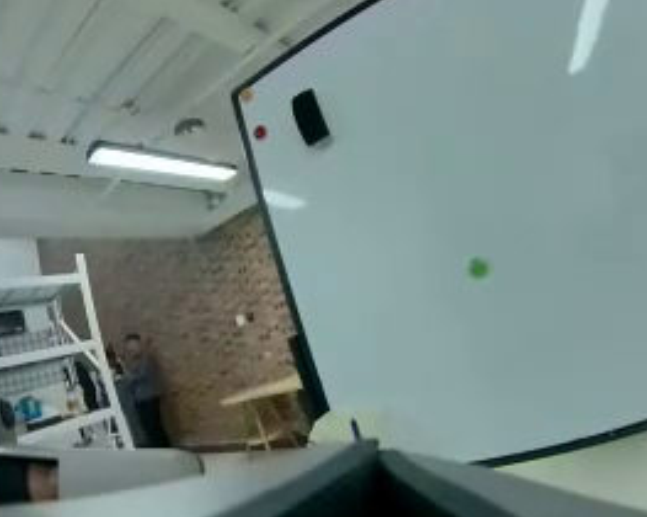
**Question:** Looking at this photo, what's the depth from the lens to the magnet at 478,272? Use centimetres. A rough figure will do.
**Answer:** Around 57 centimetres.

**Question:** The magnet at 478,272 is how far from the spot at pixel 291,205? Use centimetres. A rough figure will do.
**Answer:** Around 39 centimetres.

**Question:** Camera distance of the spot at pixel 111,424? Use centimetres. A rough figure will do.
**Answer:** Around 224 centimetres.

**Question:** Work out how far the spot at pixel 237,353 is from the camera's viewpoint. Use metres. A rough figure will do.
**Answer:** Around 3.97 metres.

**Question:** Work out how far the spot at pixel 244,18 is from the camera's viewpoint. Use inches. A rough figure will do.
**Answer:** Around 82 inches.

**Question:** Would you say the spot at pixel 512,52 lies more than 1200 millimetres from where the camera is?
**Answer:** No.

